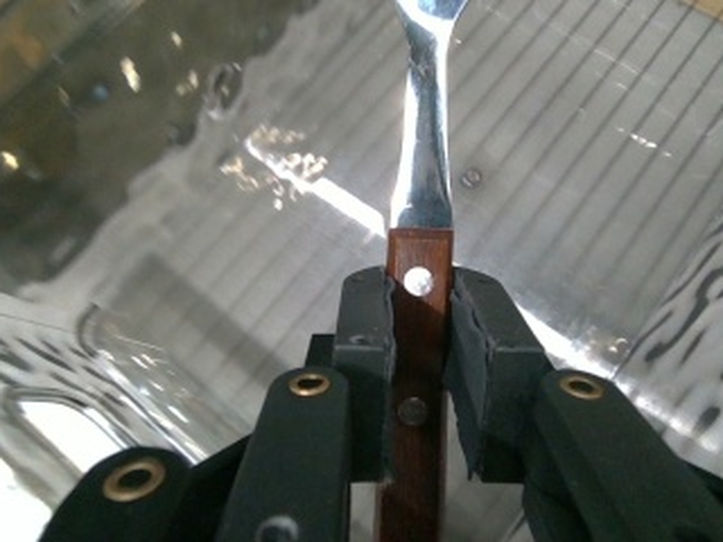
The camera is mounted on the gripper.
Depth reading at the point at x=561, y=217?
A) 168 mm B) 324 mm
A
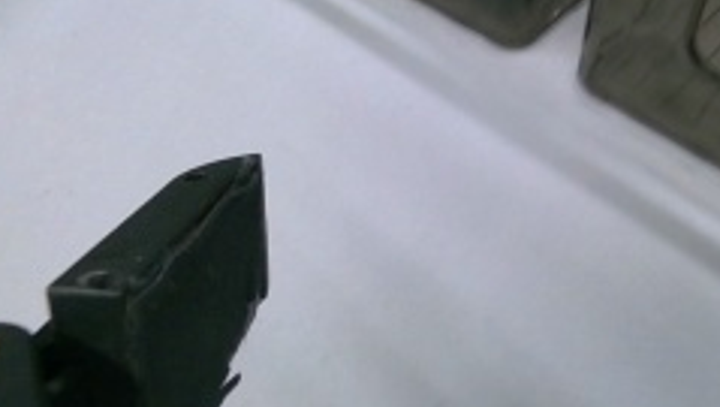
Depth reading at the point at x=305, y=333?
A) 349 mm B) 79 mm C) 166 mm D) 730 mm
C
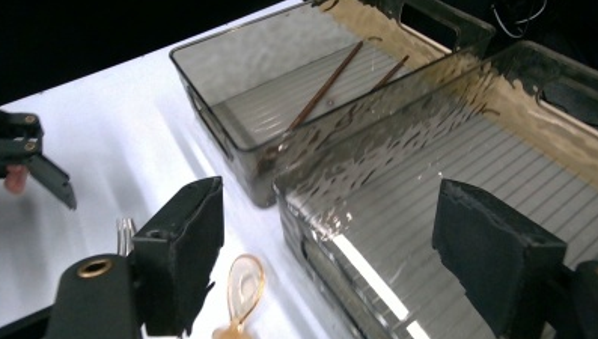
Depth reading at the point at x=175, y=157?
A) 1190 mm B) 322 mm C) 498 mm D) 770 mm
B
